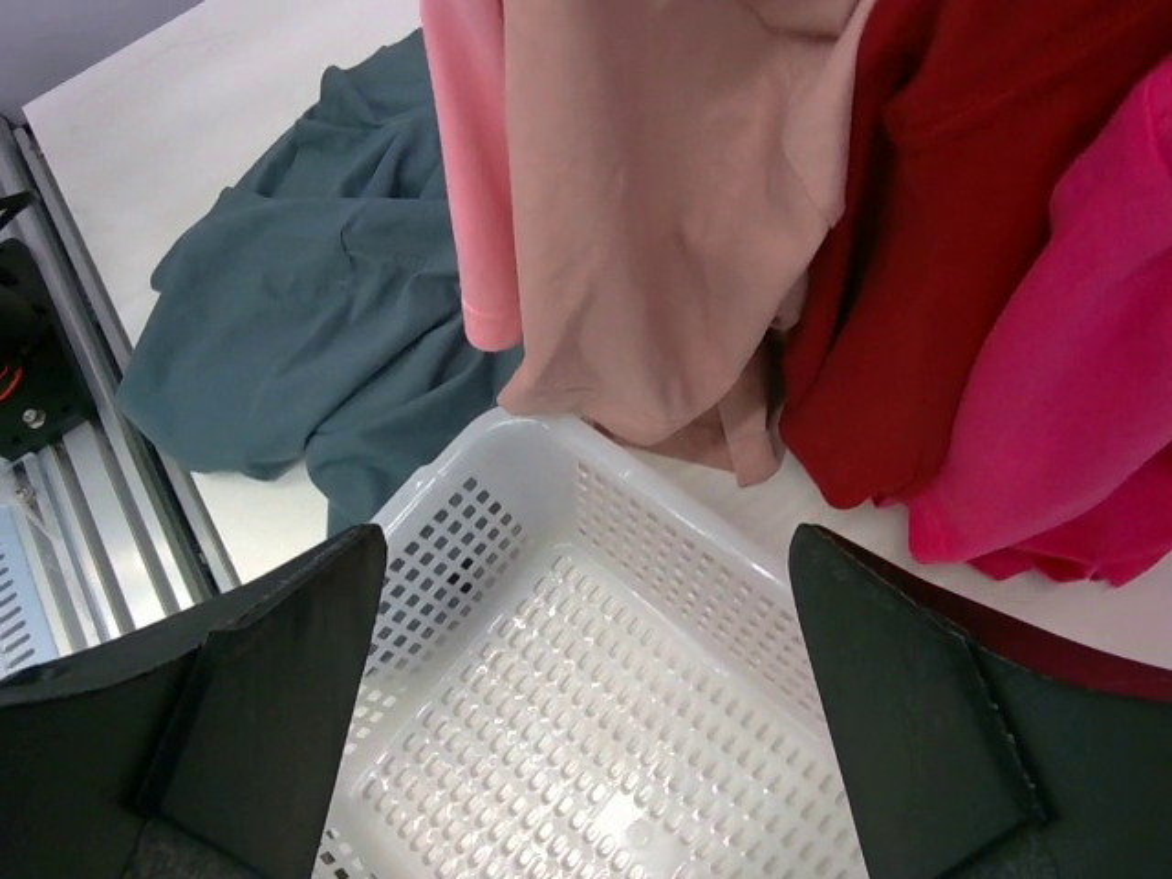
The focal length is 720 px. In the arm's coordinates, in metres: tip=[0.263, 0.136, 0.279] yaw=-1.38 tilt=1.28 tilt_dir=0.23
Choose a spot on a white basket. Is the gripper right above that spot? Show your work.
White basket: at (552, 460)
Going straight down, the gripper lands at: (648, 675)
Gap right in the picture ≈ -0.040 m
Gap up in the picture ≈ 0.095 m
Picture right, in the arm's axes = (cos(yaw), sin(yaw)) = (cos(-1.38), sin(-1.38)) = (0.190, -0.982)
Picture up, in the arm's axes = (-sin(yaw), cos(yaw)) = (0.982, 0.190)
Move = gap right × picture right + gap up × picture up = -0.040 × (0.190, -0.982) + 0.095 × (0.982, 0.190) = (0.086, 0.057) m
Target = tip + move = (0.263, 0.136) + (0.086, 0.057) = (0.349, 0.193) m
Distance to move = √(0.086² + 0.057²) = 0.103 m
Lined up (within 0.02 m)? 0.103 ≥ 0.02, so no
